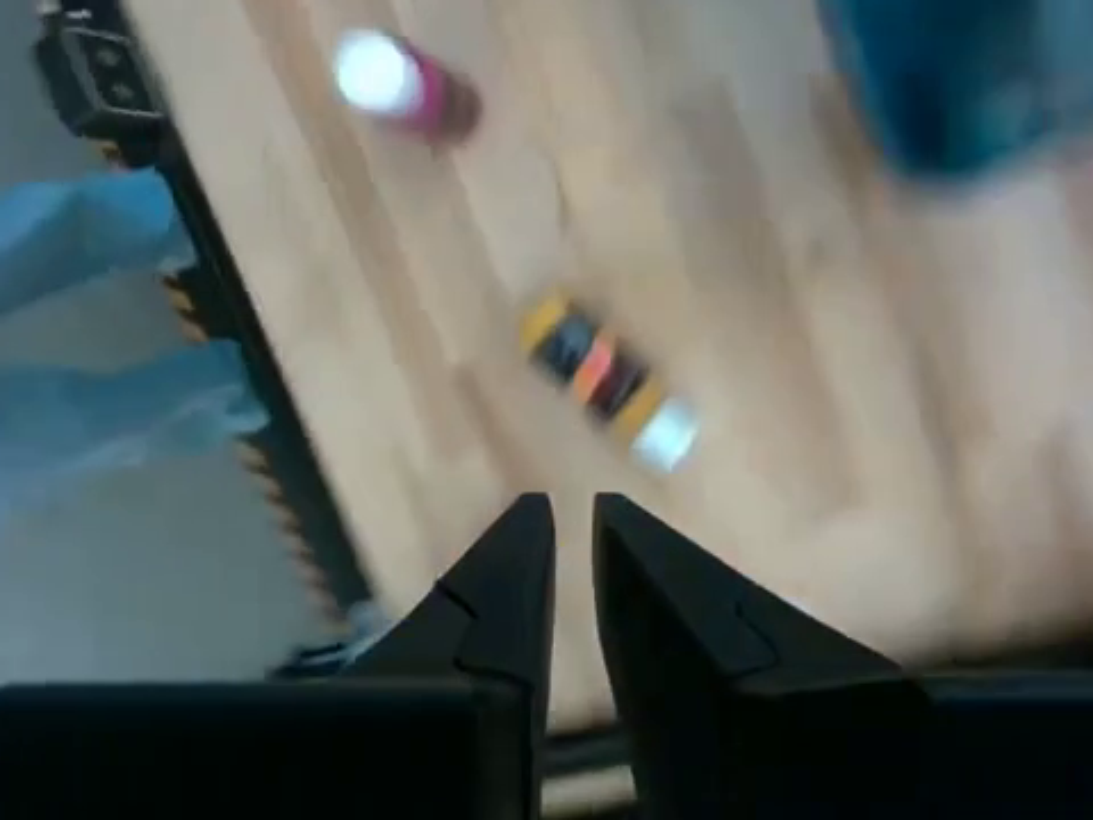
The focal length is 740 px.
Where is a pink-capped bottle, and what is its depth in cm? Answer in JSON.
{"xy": [395, 83], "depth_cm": 27.4}
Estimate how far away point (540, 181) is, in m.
0.37
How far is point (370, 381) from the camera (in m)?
0.41
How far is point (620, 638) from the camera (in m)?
0.09
